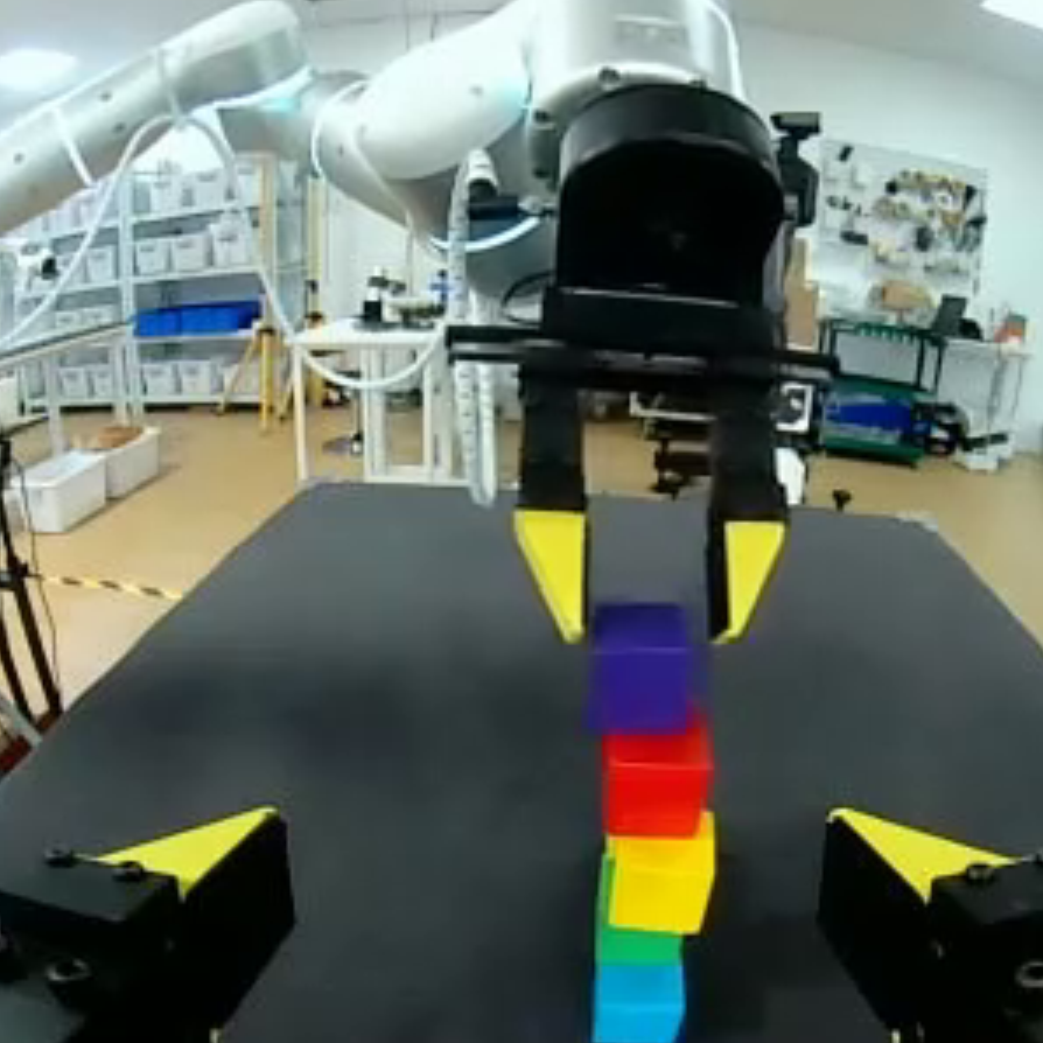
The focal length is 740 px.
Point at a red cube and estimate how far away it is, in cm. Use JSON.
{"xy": [656, 782], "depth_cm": 20.9}
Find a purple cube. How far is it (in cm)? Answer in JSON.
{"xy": [642, 642], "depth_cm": 21.0}
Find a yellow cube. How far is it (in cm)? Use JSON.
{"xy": [666, 876], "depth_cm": 20.8}
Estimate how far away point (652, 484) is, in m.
3.35
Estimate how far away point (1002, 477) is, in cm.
378.8
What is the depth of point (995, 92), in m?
3.55
